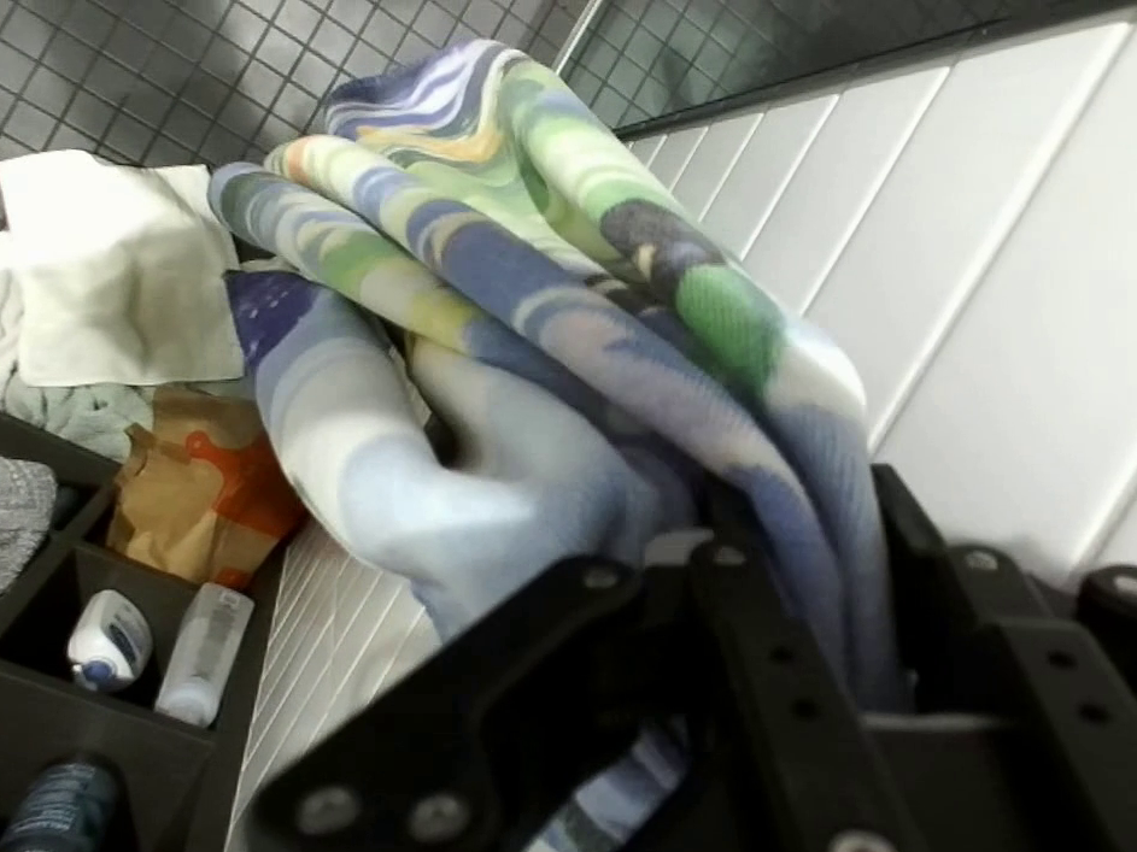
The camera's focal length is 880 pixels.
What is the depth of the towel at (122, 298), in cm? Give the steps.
True size ≈ 30.2 cm
Opposite edges: (112, 165), (130, 385)
Size in pixels = √((130 - 112)² + (385 - 165)²) = 221 px
Depth = focal length · true size / size in pixels = 880 · 30.2 / 221 = 120.3 cm
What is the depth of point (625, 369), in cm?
14.6
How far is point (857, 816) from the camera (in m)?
0.072
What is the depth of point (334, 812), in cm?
8.0
